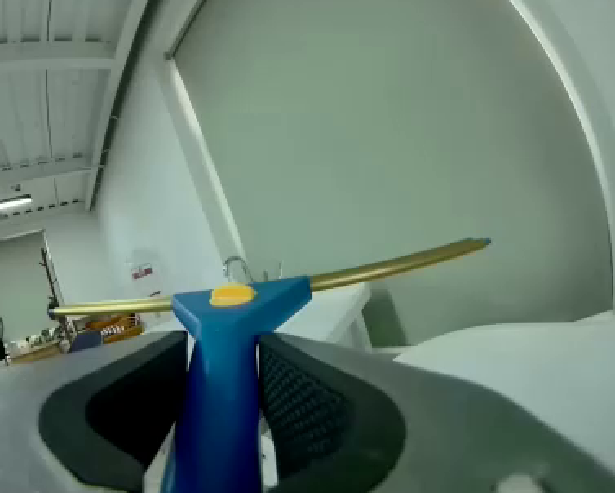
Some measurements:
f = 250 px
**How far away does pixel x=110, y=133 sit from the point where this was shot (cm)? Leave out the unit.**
183.3

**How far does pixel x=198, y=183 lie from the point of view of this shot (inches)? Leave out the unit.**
50.9

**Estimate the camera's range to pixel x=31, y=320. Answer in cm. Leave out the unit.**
236.6

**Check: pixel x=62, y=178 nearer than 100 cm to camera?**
No.

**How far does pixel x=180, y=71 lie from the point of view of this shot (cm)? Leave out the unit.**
125.7

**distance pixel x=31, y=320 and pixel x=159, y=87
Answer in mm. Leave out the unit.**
4404

